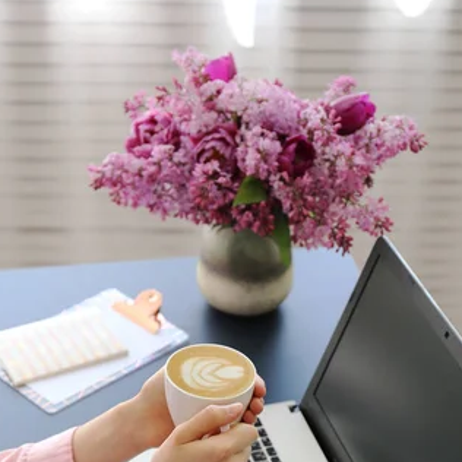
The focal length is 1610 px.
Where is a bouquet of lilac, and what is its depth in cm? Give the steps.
Position in the image: (256, 157)
Endpoints: (92, 165), (417, 151)
Span in the image = sqrt((417 - 92)**2 + (165 - 151)**2) = 325 px
True span ~ 37.0 cm
Distance from the camera = focal length * true span / span in the image = 1610 * 37.0 / 325 = 183.3 cm
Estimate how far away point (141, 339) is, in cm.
197.5
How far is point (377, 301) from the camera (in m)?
1.734
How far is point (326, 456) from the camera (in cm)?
176.6
